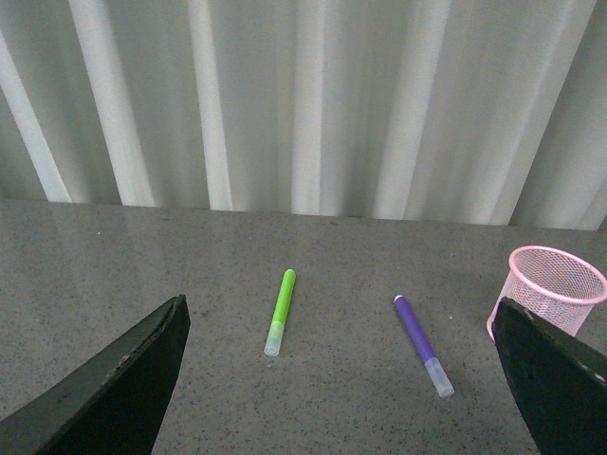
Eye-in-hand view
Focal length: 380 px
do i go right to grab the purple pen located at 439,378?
yep

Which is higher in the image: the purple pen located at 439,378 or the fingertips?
the fingertips

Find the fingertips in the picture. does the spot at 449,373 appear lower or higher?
lower

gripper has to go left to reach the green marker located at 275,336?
yep

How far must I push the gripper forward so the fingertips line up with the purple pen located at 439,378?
17 cm

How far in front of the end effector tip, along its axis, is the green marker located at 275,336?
22 cm

